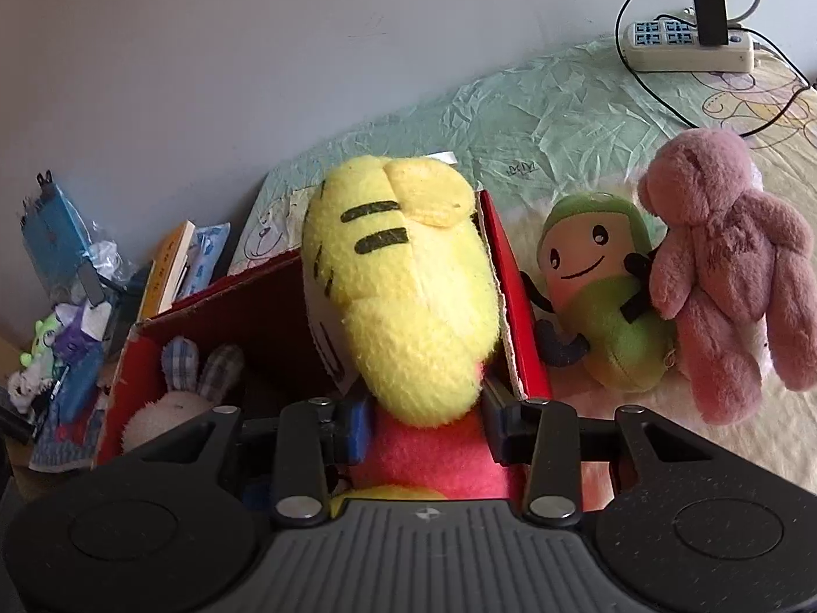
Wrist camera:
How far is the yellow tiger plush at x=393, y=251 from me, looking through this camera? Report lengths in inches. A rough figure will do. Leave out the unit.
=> 5
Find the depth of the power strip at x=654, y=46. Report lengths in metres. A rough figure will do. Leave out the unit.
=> 0.41
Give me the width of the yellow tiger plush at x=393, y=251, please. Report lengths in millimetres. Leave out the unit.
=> 52
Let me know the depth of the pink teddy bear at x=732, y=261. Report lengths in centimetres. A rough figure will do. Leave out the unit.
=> 17
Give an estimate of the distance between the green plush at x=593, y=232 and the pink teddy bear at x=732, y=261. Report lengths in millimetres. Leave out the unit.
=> 89
